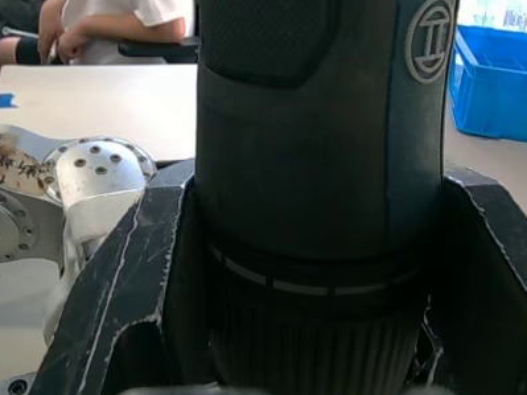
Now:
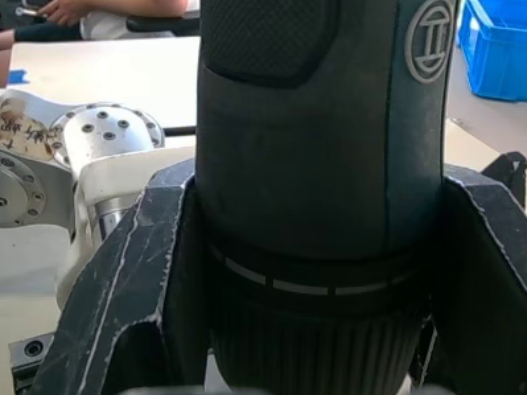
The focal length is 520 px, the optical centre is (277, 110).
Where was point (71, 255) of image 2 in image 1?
[60, 291]
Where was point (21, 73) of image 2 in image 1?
[9, 97]
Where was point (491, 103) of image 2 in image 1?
[476, 140]
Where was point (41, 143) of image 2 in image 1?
[33, 178]
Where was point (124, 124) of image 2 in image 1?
[116, 159]
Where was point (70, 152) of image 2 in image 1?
[62, 187]
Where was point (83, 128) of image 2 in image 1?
[76, 163]
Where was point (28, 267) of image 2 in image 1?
[14, 299]
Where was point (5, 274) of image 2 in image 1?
out of view
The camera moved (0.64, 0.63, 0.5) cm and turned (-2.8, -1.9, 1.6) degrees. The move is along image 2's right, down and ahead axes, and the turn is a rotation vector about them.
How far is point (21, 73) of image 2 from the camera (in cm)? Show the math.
In image 1: (9, 97)
Lens distortion: small
Without the rotation = (9, 97) rotated by (2.8, 1.9, -1.6) degrees = (29, 79)
Shift in x = 29 - 21 = 8 px, too small to triangulate
Depth ~ 56.6 cm
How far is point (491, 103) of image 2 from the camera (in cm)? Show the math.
In image 1: (476, 140)
Lens distortion: small
Without the rotation = (476, 140) rotated by (2.8, 1.9, -1.6) degrees = (496, 109)
Shift in y = 109 - 103 = 6 px, too small to triangulate
Depth ~ 55.7 cm
